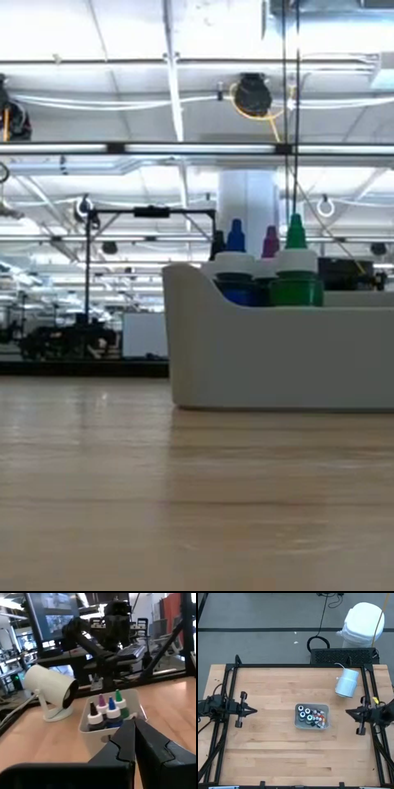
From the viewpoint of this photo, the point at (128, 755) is 2.4 inches away.
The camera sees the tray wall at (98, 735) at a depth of 12.7 inches.
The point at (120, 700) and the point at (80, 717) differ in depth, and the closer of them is the point at (120, 700).
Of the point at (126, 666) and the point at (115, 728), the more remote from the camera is the point at (126, 666).
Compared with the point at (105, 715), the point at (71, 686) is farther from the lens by 10.5 inches.
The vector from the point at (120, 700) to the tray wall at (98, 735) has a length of 3.8 inches.
